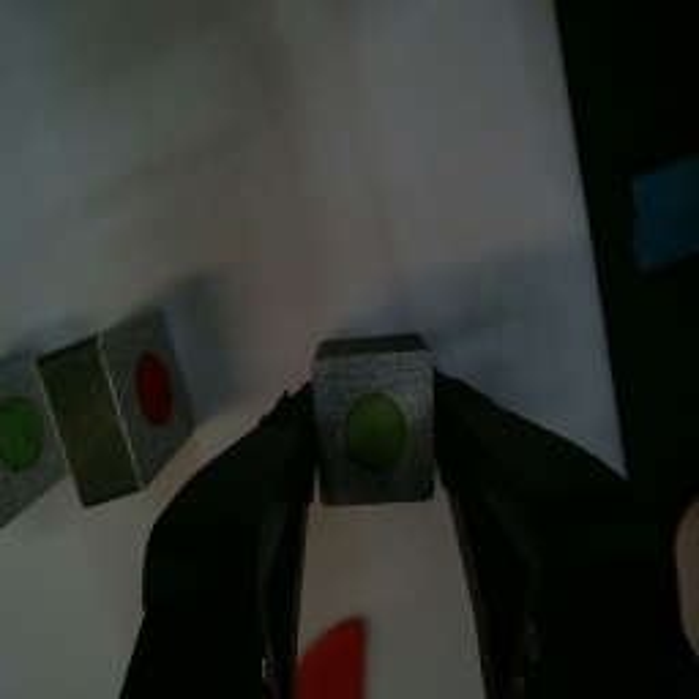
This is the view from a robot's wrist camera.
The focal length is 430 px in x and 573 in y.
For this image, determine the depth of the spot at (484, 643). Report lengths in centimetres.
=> 10.2 centimetres
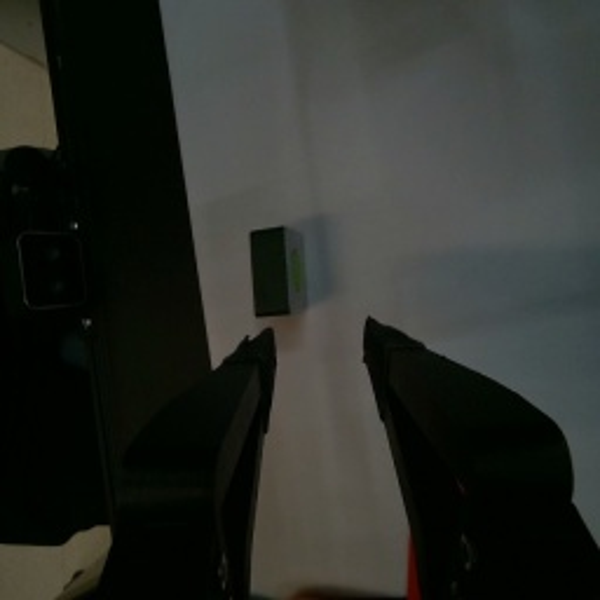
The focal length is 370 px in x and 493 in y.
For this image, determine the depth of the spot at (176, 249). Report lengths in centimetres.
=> 25.4 centimetres
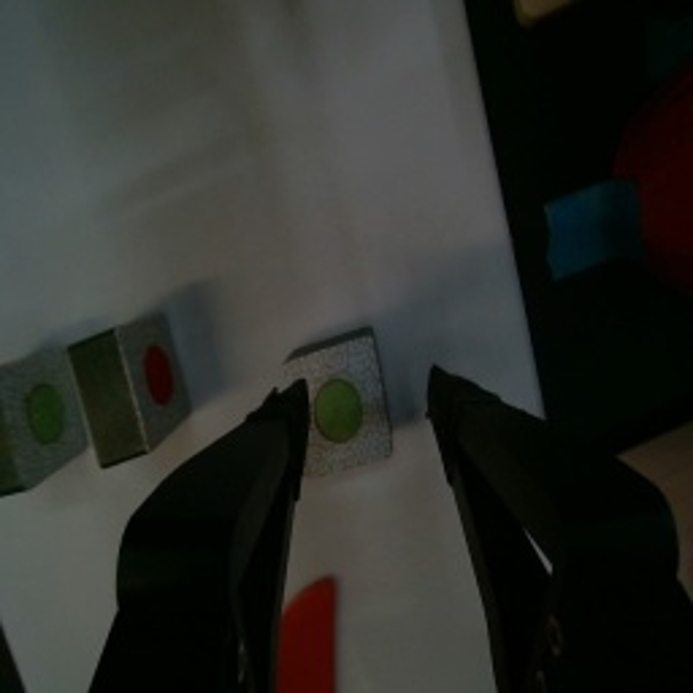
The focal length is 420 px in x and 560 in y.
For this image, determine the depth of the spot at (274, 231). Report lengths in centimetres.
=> 17.3 centimetres
